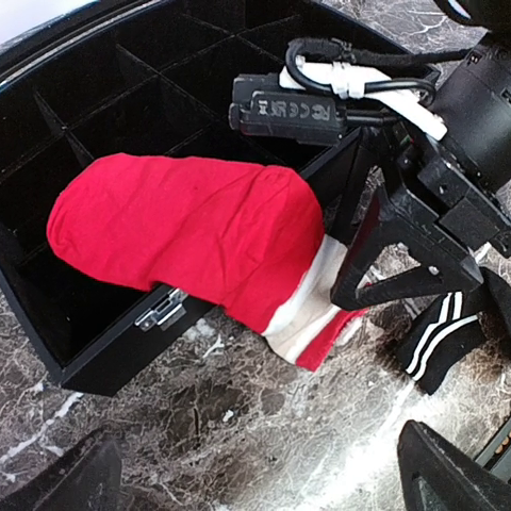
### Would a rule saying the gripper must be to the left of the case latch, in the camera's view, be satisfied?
no

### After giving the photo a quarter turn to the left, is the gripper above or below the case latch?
above

